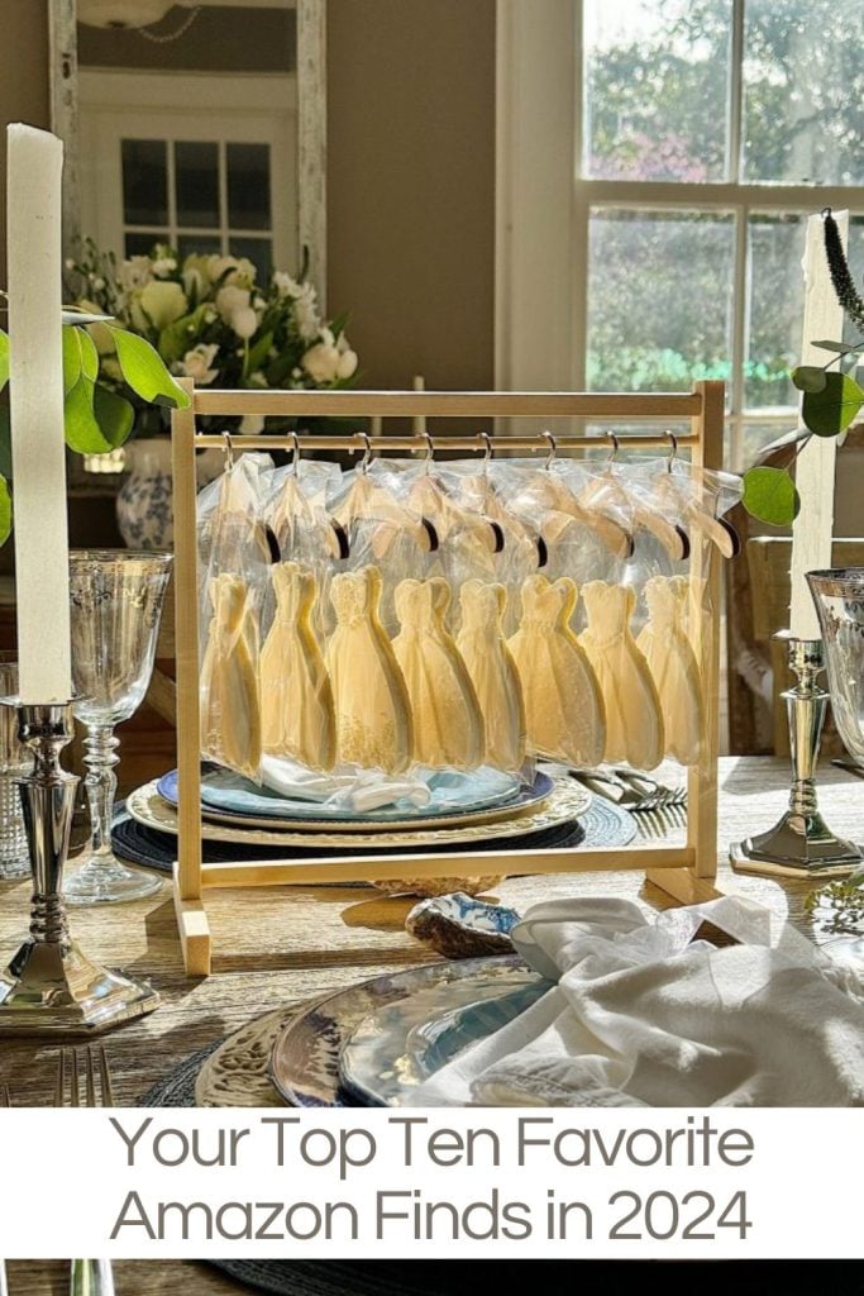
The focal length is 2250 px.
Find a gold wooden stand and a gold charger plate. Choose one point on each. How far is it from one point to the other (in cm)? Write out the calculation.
Gold wooden stand: pixel (706, 642), depth ≈ 147.7 cm
Gold charger plate: pixel (347, 842), depth ≈ 148.1 cm
Difference across the image ≈ 27.0 cm
Depth difference = 148.1 - 147.7 = 0.4 cm
Straight-line distance = sqrt(difference across the image^2 + depth difference^2) = sqrt(27.0^2 + 0.4^2) = 27.0 cm
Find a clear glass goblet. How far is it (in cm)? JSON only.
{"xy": [110, 695], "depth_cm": 147.3}
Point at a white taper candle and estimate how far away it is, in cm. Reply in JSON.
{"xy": [820, 448], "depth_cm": 158.8}
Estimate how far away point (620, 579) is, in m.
1.46
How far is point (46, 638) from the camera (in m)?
1.23
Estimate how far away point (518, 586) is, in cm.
144.2
